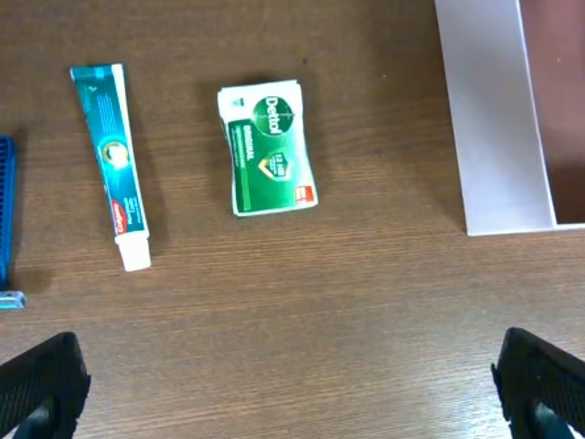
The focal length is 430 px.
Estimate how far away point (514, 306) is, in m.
0.312
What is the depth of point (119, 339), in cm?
28.3
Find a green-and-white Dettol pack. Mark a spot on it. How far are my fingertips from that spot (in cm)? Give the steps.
Where the fingertips would meet: pixel (290, 354), depth ≈ 9.5 cm
Green-and-white Dettol pack: pixel (260, 108), depth ≈ 28.2 cm
Forward = object depth - fingertip depth = 28.2 - 9.5 = 18.7 cm
Right of the fingertips ≈ -2.2 cm
Down from the fingertips ≈ -9.5 cm
Straight-line distance = √(forward² + right² + down²) = √(18.7² + (-2.2)² + (-9.5)²) = 21.1 cm
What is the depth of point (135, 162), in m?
0.299
